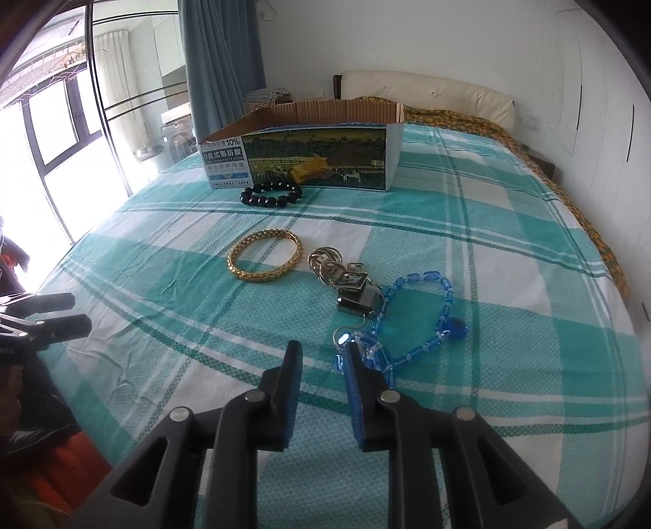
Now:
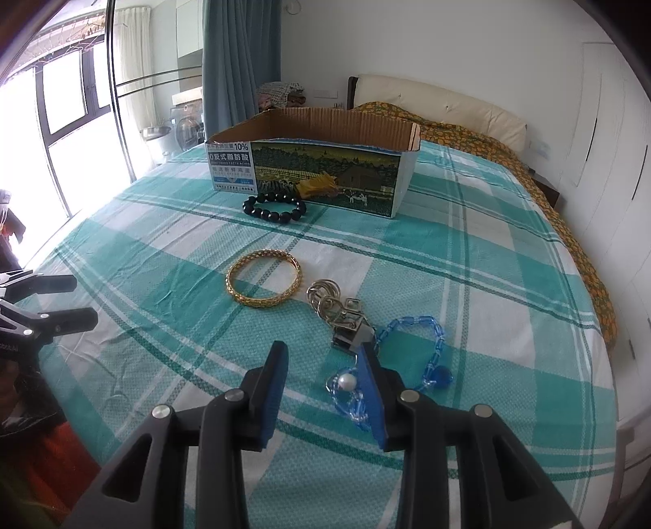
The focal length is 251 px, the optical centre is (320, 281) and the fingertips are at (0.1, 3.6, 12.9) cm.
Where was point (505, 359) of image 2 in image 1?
[520, 308]
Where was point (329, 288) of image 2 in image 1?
[330, 254]
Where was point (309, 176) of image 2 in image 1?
[301, 160]
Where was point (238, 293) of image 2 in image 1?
[240, 270]
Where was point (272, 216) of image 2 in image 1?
[269, 202]
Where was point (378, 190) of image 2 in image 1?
[369, 164]
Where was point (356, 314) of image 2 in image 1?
[360, 276]
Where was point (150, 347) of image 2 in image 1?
[155, 333]
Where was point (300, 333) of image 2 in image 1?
[305, 299]
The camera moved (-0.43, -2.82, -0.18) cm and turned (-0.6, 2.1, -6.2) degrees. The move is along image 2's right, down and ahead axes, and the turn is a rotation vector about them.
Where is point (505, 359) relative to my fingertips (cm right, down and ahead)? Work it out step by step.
Match in image 1: (520, 308)
Lens distortion: too large to triangulate
Depth by eye ~ 15.6 cm
Right of the camera ~ 15.1 cm
Down from the camera ~ 6.4 cm
From the fingertips = (right, down, depth) - fingertips = (15.1, 6.4, 15.6) - (0.1, 3.6, 12.9) = (15.0, 2.8, 2.7) cm
Would the fingertips close on that exact spot? no
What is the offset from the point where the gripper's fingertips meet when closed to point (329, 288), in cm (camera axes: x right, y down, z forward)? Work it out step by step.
Match in image 1: (330, 254)
Lens distortion: small
Corrected for the turn = (330, 254) rotated by (0.6, -2.1, 6.2) degrees = (324, 252)
Disparity in y = 252 - 288 = -36 px
Pixels from centre = 252 - 281 = -29 px
Depth = (focal length * move down - pixels from centre * move ahead) / disparity = (251 * (-2.82) - (-29) * (-0.18)) / (-36) = (-707.82 - 5.22) / (-36) = -713.04 / (-36) = 19.8 cm
Right of the camera = (x - centre x) * depth / focal length = (329 - 320) * 19.8 / 251 = 0.7 cm
Down from the camera = (y - centre y) * depth / focal length = (288 - 281) * 19.8 / 251 = 0.6 cm
From the fingertips = (right, down, depth) - fingertips = (0.7, 0.6, 19.8) - (0.1, 3.6, 12.9) = (0.6, -3.0, 6.9) cm
Would the fingertips close on that exact spot? no
